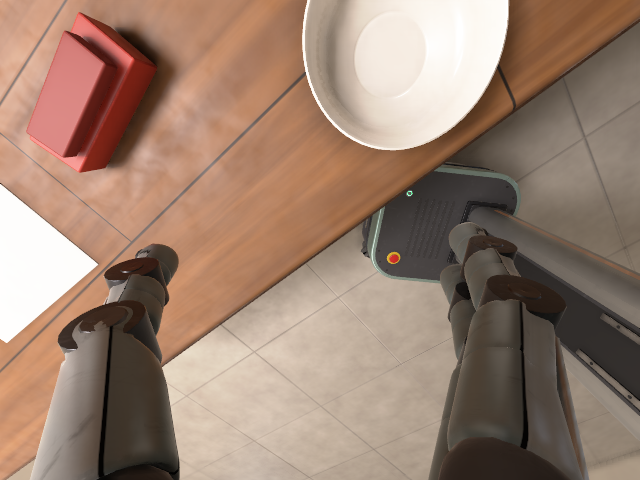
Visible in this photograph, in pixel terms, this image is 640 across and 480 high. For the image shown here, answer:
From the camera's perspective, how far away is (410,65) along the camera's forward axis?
0.799ft

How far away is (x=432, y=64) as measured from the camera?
241 mm

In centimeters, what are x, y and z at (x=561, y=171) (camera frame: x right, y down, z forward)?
(98.2, -27.9, 103.6)

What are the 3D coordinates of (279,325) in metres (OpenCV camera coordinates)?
(-0.218, 0.460, 1.370)

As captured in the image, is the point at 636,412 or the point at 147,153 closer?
the point at 147,153

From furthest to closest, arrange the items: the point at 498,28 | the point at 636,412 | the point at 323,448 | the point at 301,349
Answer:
the point at 323,448 > the point at 301,349 > the point at 636,412 > the point at 498,28

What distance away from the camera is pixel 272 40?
0.242 meters

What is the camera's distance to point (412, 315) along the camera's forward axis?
52.60 inches

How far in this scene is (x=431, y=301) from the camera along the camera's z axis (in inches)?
51.15

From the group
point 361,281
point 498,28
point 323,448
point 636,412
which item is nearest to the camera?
point 498,28

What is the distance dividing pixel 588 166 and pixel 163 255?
1.501 m

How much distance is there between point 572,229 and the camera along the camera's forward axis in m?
1.136

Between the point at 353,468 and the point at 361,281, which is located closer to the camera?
the point at 361,281

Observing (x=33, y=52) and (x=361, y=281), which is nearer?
(x=33, y=52)

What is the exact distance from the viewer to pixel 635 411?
37.9cm

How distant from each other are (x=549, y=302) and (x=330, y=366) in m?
1.600

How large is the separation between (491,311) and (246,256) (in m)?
0.306

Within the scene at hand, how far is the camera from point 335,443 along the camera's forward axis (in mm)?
1795

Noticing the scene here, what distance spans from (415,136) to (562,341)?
1.796ft

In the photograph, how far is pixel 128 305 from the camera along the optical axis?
79 millimetres

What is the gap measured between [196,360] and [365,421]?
1159mm

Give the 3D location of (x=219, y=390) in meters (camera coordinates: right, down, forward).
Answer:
(-0.624, 0.935, 1.582)

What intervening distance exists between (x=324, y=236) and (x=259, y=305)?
109.9cm
